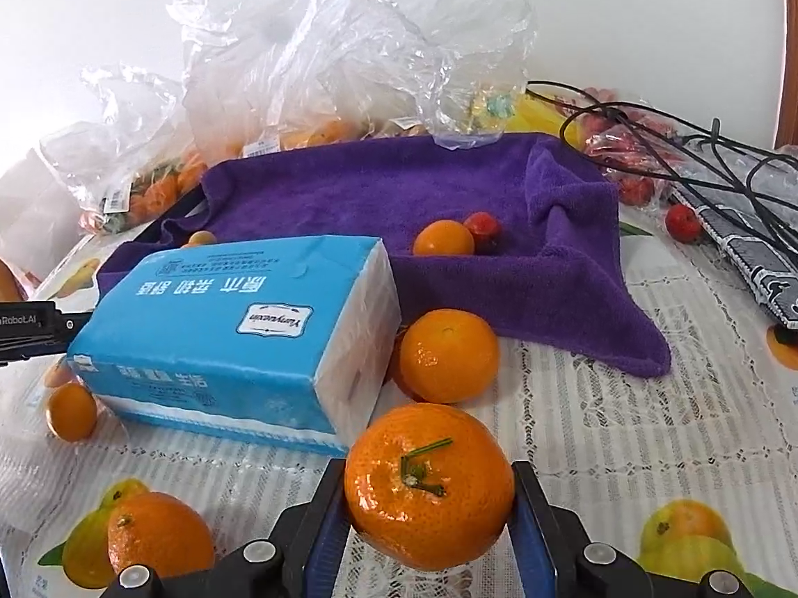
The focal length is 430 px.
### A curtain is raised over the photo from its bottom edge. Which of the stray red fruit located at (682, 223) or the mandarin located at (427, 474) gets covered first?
The mandarin.

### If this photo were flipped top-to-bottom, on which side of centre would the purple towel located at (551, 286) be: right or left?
Right.

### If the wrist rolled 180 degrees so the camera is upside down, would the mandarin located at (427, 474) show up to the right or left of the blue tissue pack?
Left.

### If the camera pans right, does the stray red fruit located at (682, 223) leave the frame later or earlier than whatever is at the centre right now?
Later.

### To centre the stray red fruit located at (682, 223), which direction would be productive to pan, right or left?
Right.

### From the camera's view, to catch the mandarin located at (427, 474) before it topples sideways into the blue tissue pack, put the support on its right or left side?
Left.

